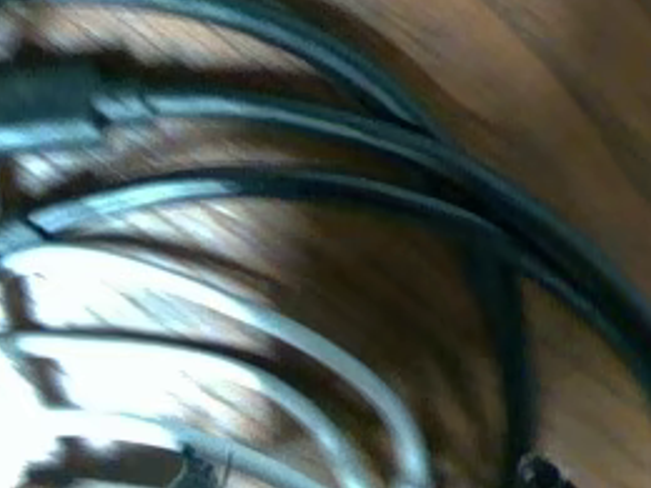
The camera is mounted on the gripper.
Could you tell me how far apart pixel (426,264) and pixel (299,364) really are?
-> 0.9 in
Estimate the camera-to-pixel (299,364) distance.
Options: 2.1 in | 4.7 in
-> 4.7 in
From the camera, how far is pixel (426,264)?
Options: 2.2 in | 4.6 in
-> 4.6 in
